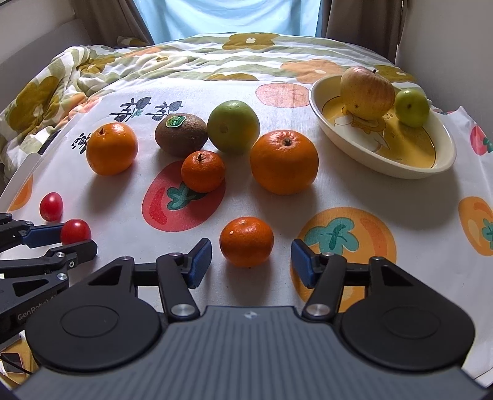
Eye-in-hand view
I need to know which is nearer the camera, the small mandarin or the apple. When the small mandarin and the apple are compared by distance to the camera, the closer is the small mandarin.
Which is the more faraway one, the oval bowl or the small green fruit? Of the pair the oval bowl and the small green fruit, the one farther out is the small green fruit.
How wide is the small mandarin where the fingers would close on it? The estimated width of the small mandarin is 3.6 cm.
